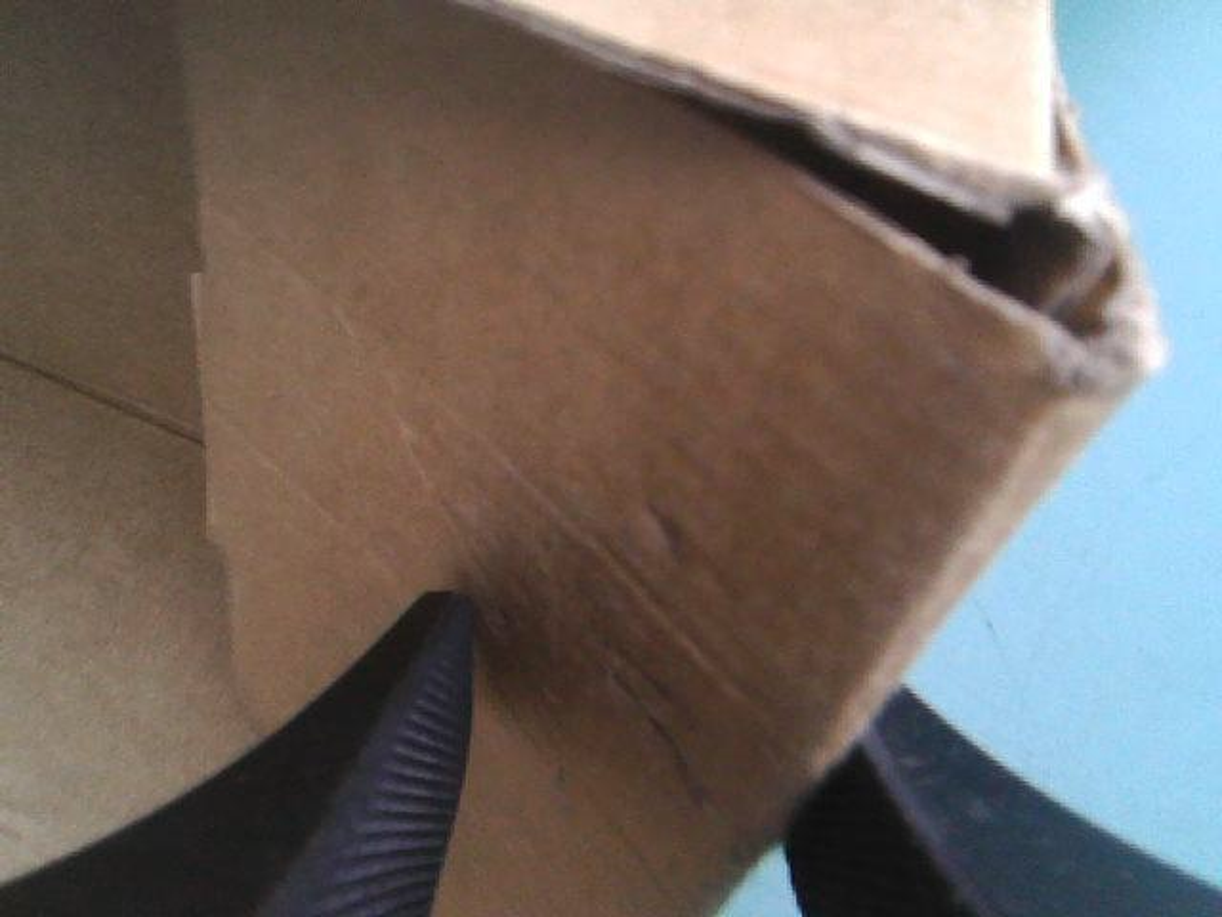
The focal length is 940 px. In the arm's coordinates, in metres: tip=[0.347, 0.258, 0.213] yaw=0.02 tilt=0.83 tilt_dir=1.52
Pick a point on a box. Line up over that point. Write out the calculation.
Box: at (631, 383)
Where the gripper would land: (619, 662)
Gap right in the image ≈ -0.004 m
Gap up in the image ≈ 0.017 m
Image right, in the arm's axes = (cos(yaw), sin(yaw)) = (cos(0.02), sin(0.02)) = (1.000, 0.020)
Image up, in the arm's axes = (-sin(yaw), cos(yaw)) = (-0.020, 1.000)
Move = gap right · image right + gap up · image up = -0.004 · (1.000, 0.020) + 0.017 · (-0.020, 1.000) = (-0.004, 0.017) m
Target = tip + move = (0.347, 0.258) + (-0.004, 0.017) = (0.343, 0.275) m
Distance to move = √((-0.004)² + 0.017²) = 0.017 m
Lined up to begin with (within 0.02 m)? 0.017 < 0.02, so yes
